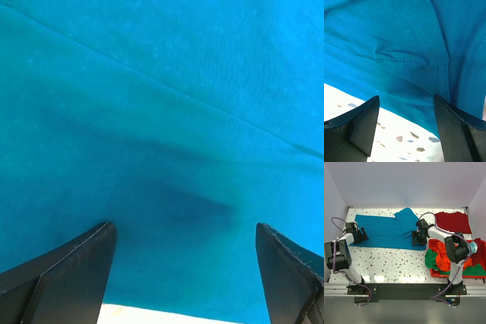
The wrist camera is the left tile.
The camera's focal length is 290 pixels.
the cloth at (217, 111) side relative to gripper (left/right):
right
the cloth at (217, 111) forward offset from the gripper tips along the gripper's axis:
45 mm
